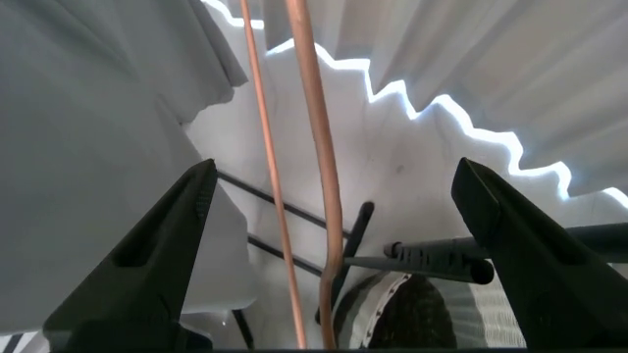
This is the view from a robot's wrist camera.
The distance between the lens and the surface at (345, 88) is 114.0 cm.
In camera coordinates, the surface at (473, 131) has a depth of 111.9 cm.
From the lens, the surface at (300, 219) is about 102.8 cm away.
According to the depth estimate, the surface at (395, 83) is 109.8 cm from the camera.
